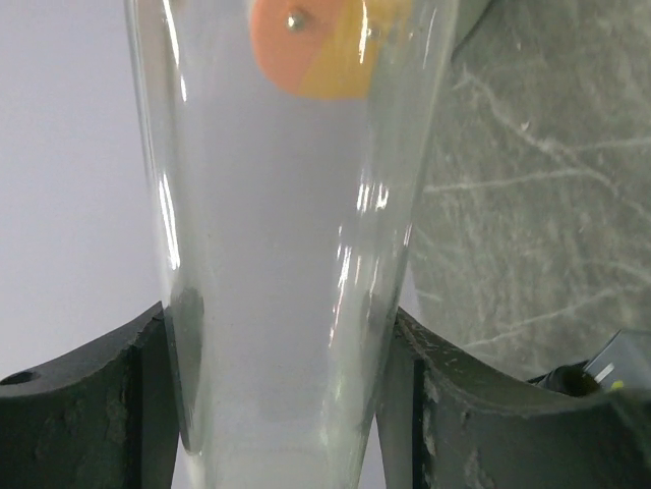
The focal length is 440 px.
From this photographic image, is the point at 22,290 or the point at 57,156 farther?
the point at 57,156

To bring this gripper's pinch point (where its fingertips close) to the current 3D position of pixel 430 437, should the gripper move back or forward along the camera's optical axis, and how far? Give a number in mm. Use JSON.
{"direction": "back", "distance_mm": 70}

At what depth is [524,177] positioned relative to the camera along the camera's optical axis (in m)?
0.446

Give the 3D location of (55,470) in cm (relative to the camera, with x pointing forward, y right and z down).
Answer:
(5.7, -3.7, 3.1)

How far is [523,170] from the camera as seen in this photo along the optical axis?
17.59 inches

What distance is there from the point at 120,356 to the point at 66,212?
1.718 feet

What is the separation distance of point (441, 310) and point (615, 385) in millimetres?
303

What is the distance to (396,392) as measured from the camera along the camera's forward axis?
0.103 metres

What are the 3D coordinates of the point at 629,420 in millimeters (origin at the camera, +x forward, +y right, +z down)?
(37, 25, 15)

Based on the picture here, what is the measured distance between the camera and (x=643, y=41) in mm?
332

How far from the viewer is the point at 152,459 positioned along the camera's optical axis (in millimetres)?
90

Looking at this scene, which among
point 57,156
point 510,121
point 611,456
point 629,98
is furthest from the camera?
point 57,156

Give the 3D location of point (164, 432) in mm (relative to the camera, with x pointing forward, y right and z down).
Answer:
(102, -39, 45)

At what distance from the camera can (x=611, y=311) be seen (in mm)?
379

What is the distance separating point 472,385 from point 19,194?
0.595m

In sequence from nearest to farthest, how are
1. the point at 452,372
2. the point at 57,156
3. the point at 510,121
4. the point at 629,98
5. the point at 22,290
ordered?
the point at 452,372, the point at 629,98, the point at 510,121, the point at 22,290, the point at 57,156

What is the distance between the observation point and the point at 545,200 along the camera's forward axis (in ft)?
1.403

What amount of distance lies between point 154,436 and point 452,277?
0.517 metres

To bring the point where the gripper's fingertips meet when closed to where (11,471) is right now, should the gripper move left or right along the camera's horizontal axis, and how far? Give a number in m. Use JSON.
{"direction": "left", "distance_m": 0.024}

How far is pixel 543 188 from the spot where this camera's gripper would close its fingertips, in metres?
0.363

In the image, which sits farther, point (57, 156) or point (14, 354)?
point (57, 156)

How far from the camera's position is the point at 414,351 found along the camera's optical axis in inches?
3.68

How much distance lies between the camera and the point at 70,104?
0.549m

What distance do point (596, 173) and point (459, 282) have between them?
0.220 metres

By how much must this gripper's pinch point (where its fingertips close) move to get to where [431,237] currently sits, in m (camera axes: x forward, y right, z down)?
(0.454, 0.157, -0.027)

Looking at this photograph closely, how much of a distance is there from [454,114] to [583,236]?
21.4cm

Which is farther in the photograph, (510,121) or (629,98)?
(510,121)
